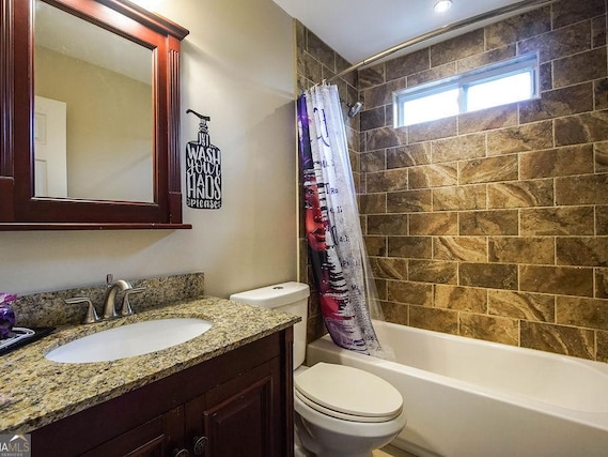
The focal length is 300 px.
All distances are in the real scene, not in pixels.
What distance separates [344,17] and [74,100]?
1.62m

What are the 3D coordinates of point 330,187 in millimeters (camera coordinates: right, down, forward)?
(160, -242, 1816)

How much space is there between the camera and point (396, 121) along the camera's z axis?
2.39 m

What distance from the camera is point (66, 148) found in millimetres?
1058

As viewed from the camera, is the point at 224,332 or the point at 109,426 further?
the point at 224,332

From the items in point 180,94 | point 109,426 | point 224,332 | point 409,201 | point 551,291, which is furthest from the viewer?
point 409,201

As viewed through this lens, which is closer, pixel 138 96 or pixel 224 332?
pixel 224 332

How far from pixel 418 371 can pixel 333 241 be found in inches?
32.6

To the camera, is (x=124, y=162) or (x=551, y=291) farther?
(x=551, y=291)

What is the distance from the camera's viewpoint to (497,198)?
1962 millimetres

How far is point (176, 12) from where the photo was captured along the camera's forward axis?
1.36 metres

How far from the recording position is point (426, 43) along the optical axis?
219cm

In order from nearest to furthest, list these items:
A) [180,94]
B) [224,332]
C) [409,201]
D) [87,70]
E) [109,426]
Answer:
[109,426] < [224,332] < [87,70] < [180,94] < [409,201]

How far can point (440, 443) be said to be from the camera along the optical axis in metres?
1.52

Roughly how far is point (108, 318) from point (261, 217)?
2.94 ft

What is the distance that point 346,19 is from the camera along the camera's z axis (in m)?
1.95

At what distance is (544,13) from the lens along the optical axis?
1.83 metres

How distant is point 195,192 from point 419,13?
5.70 feet

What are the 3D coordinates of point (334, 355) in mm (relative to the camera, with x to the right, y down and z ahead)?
(186, 759, 1821)

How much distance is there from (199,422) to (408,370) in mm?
1183

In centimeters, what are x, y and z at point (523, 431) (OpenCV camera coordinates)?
(95, 88, 133)

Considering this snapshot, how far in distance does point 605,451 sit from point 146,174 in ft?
6.91

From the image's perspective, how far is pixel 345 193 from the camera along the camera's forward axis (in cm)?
183
